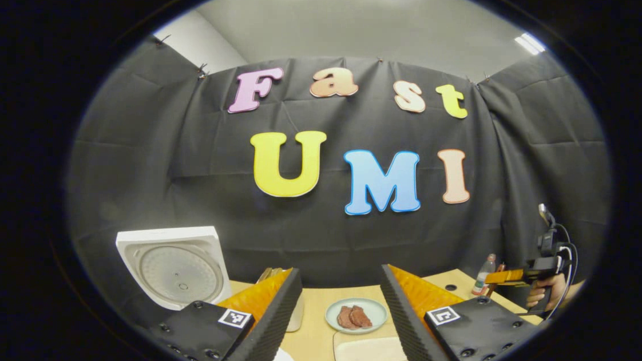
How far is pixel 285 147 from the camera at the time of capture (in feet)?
2.822

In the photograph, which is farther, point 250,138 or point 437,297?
point 250,138

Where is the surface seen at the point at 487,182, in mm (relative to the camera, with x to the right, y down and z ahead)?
(940, -3, 719)

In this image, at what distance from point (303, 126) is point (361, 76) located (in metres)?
0.482

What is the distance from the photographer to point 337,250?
79.9cm

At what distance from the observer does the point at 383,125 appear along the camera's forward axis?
84.8cm

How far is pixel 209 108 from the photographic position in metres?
0.881

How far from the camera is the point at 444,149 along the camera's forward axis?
81.6 centimetres

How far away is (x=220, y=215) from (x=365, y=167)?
756 millimetres

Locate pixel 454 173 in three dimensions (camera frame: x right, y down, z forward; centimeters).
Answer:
(71.3, -5.7, 79.0)

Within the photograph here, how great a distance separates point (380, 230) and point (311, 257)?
1.179 ft

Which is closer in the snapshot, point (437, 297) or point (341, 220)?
point (437, 297)

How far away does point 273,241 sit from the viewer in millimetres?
800

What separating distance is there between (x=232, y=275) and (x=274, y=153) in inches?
29.88

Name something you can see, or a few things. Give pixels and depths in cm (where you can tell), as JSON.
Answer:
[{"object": "white chopstick holder", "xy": [296, 320], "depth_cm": 42.8}, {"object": "white rectangular dish", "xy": [368, 354]}]

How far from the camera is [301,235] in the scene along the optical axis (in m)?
0.806

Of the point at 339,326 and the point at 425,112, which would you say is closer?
the point at 339,326

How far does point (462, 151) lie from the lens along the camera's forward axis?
80.2 centimetres
